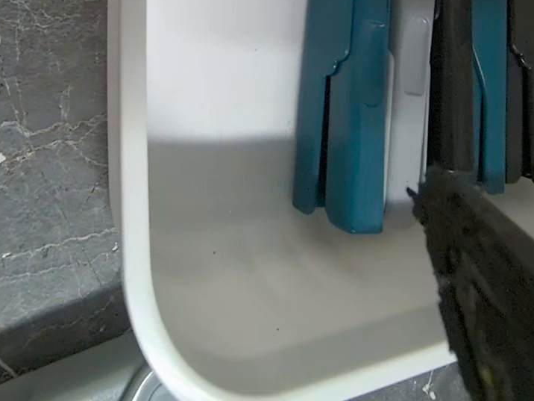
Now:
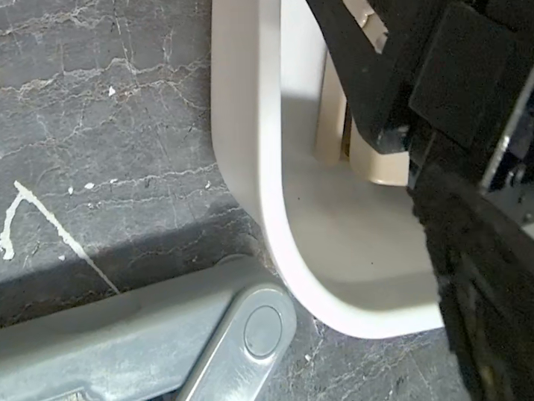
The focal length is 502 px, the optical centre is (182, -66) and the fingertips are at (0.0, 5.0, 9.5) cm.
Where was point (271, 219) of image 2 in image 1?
[137, 298]
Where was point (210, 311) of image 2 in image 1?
[109, 394]
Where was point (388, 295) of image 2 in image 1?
[285, 372]
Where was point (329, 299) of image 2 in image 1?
[202, 388]
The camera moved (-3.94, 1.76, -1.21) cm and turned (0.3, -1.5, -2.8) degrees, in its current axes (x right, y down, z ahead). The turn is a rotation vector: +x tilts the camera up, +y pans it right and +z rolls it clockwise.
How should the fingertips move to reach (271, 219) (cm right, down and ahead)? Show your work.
Same point in image 1: (137, 298)
Lens distortion: small
Corrected for the turn = (137, 298) rotated by (-0.3, 1.5, 2.8) degrees = (132, 299)
Parallax in x = 132 - 271 = -139 px
Pixels from centre = 132 - 182 = -50 px
Depth = (focal length · move right - pixels from centre · move ahead) / parallax = (502 · (-3.94) - (-50) · (-1.21)) / (-139) = (-1977.88 - 60.5) / (-139) = -2038.38 / (-139) = 14.7 cm
Right of the camera ≈ 2.6 cm
Down from the camera ≈ 7.8 cm
From the fingertips = (right, down, depth) - fingertips = (2.6, 7.8, 14.7) - (0.0, 5.0, 9.5) = (2.6, 2.8, 5.2) cm
If I closed now, would that point be between the fingertips? no
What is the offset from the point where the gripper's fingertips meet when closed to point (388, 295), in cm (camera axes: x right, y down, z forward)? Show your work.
Same point in image 1: (285, 372)
Lens distortion: small
Corrected for the turn = (285, 372) rotated by (-0.3, 1.5, 2.8) degrees = (277, 384)
Parallax in x = 277 - 388 = -111 px
Pixels from centre = 277 - 182 = 95 px
Depth = (focal length · move right - pixels from centre · move ahead) / parallax = (502 · (-3.94) - 95 · (-1.21)) / (-111) = (-1977.88 - (-114.95)) / (-111) = -1862.93 / (-111) = 16.8 cm
Right of the camera ≈ 6.9 cm
Down from the camera ≈ 11.3 cm
From the fingertips = (right, down, depth) - fingertips = (6.9, 11.3, 16.8) - (0.0, 5.0, 9.5) = (6.9, 6.3, 7.3) cm
If I closed now, would that point be between the fingertips? no
